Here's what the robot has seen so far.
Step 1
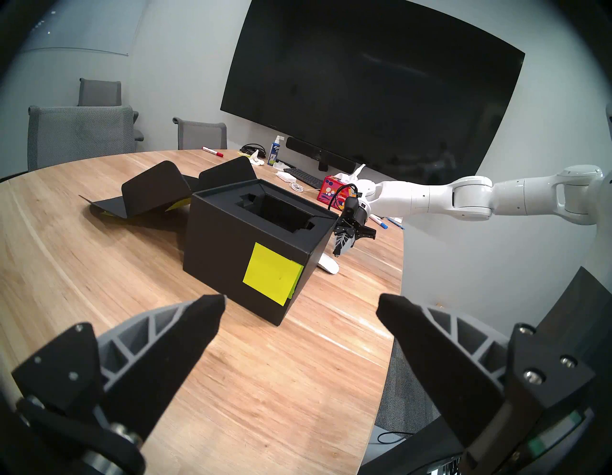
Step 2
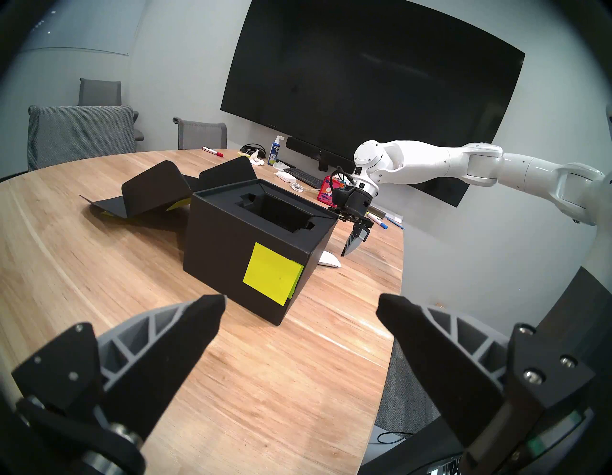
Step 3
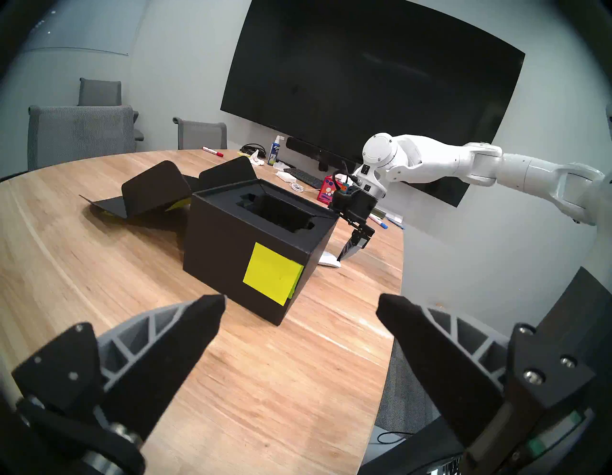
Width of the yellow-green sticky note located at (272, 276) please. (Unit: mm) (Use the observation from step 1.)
80 mm

